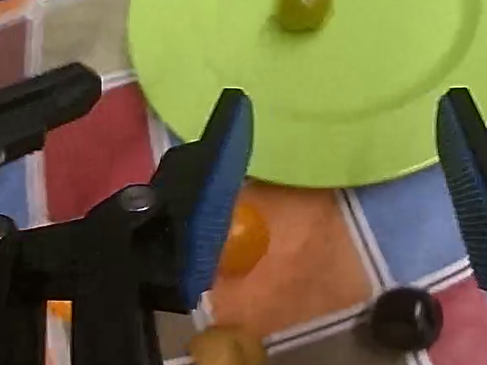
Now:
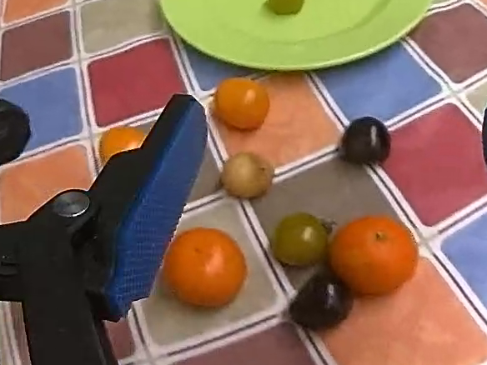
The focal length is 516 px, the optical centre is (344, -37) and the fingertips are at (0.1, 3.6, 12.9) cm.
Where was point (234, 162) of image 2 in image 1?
[209, 343]
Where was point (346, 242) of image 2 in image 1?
out of view
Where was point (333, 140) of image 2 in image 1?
[363, 298]
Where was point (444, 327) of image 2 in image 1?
out of view
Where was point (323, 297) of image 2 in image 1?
out of view
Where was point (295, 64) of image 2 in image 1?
[314, 178]
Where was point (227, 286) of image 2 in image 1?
out of view
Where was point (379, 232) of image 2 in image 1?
out of view
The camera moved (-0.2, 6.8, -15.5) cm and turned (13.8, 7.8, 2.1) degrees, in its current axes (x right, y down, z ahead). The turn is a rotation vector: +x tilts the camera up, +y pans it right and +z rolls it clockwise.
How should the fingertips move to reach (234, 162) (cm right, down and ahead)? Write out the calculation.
Match in image 1: (209, 343)
Lens distortion: too large to triangulate
Estimated depth ≈ 25.4 cm
Right of the camera ≈ -5.8 cm
Down from the camera ≈ 10.5 cm
Offset = (right, down, depth) - fingertips = (-5.8, 10.5, 25.4) - (0.1, 3.6, 12.9) = (-5.9, 6.9, 12.5) cm
If I closed now, would that point be between the fingertips? no
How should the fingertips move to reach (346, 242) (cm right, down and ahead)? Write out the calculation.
Match in image 1: out of view, so can't triangulate
Estimated depth ≈ 21.2 cm
Right of the camera ≈ 0.1 cm
Down from the camera ≈ 12.9 cm
Offset = (right, down, depth) - fingertips = (0.1, 12.9, 21.2) - (0.1, 3.6, 12.9) = (0.0, 9.3, 8.3) cm
If I closed now, would that point be between the fingertips? no
